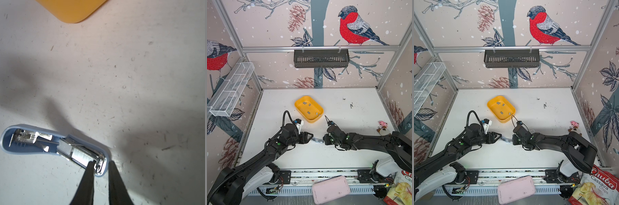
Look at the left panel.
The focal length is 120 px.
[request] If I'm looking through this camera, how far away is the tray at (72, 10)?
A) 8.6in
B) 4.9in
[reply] B
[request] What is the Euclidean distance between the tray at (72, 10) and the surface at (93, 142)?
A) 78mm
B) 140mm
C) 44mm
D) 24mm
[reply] B
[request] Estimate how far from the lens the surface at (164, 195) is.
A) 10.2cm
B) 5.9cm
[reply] A
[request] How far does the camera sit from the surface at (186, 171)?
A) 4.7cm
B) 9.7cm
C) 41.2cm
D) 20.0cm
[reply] B
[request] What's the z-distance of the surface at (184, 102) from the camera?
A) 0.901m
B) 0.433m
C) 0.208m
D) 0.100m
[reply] D
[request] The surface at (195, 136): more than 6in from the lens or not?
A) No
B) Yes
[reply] A
